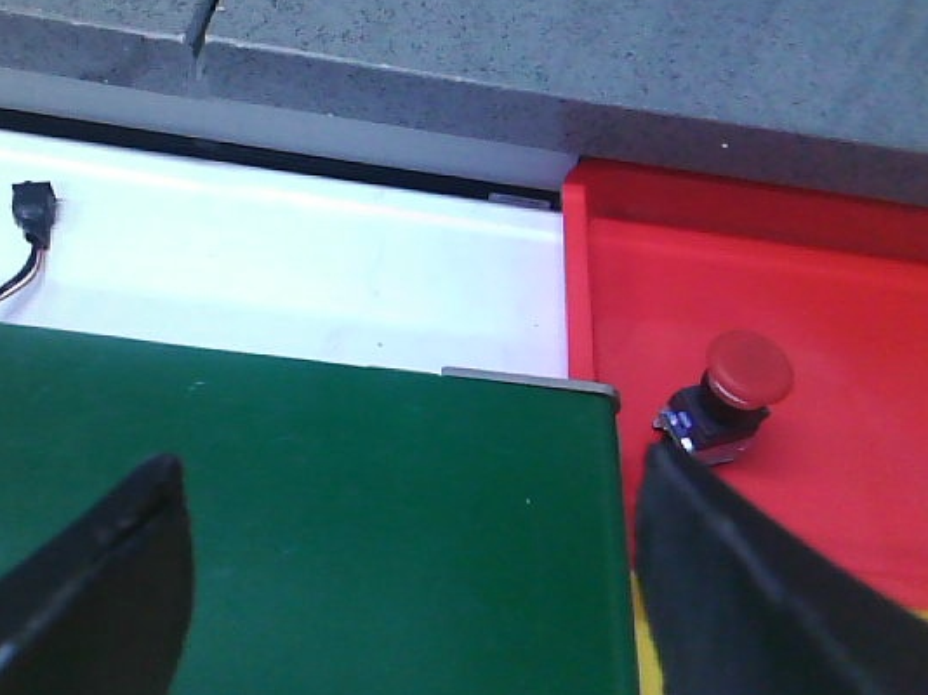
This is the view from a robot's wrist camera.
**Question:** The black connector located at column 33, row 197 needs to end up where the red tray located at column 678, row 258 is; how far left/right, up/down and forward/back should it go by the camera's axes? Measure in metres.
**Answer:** 0.367 to the right, 0.032 down, 0.043 forward

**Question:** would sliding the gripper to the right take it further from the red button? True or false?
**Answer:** false

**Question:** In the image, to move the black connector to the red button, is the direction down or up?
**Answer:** down

